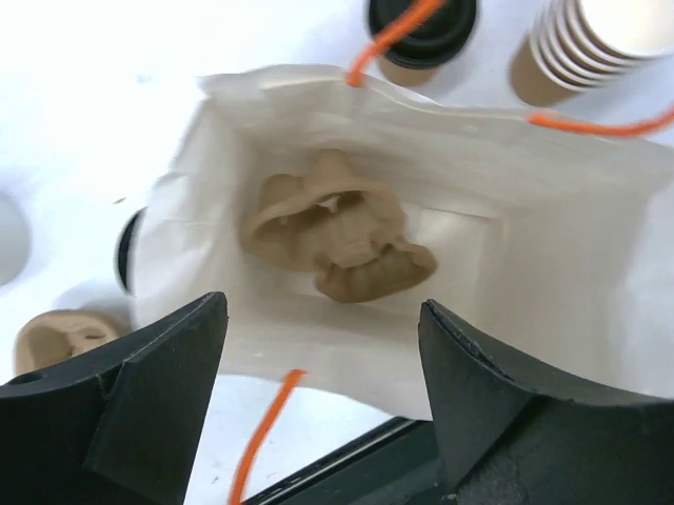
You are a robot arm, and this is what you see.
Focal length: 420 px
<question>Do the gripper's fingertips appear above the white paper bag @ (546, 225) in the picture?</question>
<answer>No.</answer>
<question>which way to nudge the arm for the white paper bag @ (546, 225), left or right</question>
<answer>It's right for the white paper bag @ (546, 225).</answer>
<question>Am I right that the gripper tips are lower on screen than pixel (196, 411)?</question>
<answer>No.</answer>
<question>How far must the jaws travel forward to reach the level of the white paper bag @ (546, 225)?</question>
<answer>11.4 cm along the approach axis.</answer>
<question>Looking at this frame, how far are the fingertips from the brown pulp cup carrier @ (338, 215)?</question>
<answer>Around 17.3 cm to the brown pulp cup carrier @ (338, 215).</answer>
